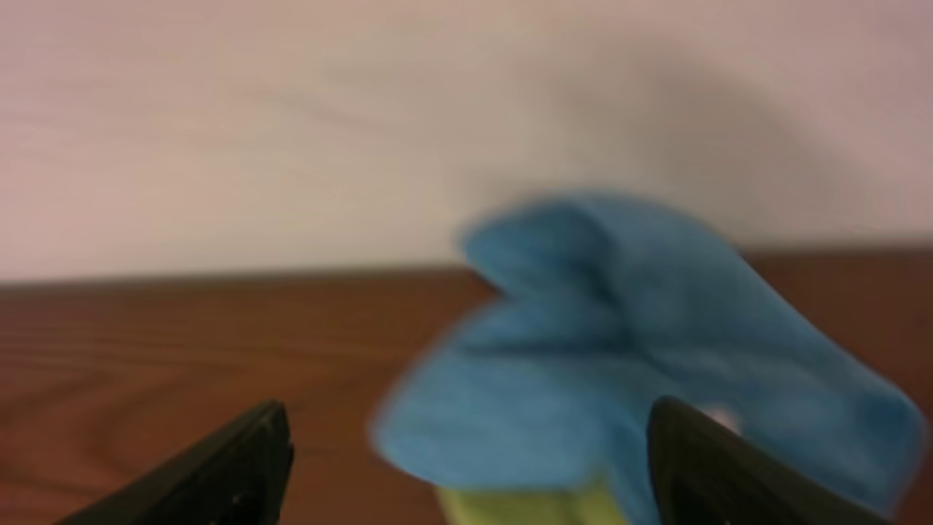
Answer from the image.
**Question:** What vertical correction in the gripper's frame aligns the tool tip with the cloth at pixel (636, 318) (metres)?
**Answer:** down by 0.077

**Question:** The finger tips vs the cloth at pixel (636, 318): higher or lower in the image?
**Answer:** lower

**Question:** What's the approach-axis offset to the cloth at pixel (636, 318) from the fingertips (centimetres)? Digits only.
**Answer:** 17.1

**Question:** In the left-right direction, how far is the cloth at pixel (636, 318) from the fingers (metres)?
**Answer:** right by 0.103

